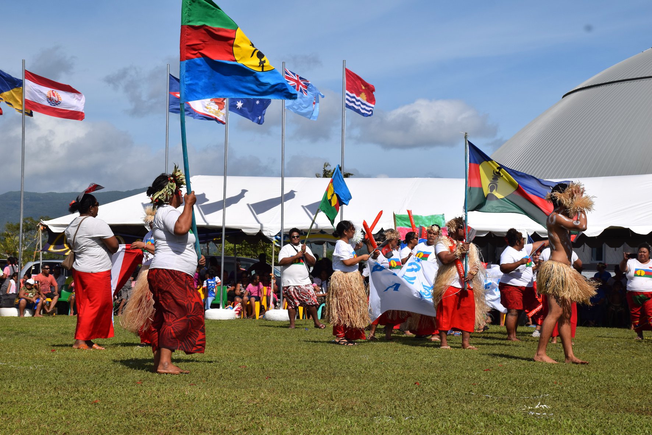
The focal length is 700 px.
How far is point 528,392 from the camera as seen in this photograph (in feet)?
17.8

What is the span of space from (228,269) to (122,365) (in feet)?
48.5

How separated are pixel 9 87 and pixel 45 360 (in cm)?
1409

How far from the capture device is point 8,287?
17.3 m

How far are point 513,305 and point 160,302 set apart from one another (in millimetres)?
6409

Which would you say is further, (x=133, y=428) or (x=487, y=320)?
(x=487, y=320)

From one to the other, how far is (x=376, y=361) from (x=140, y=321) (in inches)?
99.0

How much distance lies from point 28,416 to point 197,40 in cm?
457

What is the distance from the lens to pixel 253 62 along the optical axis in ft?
25.2

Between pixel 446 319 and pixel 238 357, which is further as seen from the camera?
pixel 446 319

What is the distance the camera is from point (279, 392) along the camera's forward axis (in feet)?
17.0

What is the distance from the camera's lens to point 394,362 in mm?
7293

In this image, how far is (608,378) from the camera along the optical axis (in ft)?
20.6

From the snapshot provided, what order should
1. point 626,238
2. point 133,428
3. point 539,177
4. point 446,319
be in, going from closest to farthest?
point 133,428 → point 446,319 → point 626,238 → point 539,177

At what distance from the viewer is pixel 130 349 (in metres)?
8.22

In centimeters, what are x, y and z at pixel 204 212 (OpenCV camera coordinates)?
(-320, -13, 1855)

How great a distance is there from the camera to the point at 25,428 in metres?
3.89

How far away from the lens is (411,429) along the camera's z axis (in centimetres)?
409

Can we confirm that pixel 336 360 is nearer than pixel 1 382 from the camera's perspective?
No

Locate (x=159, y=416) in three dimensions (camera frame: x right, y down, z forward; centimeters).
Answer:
(-101, 120, 426)

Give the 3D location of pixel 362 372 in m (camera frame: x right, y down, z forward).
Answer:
(0.33, 1.42, 6.44)

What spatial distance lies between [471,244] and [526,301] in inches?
107

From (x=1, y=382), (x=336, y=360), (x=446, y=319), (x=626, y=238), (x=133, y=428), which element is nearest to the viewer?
(x=133, y=428)
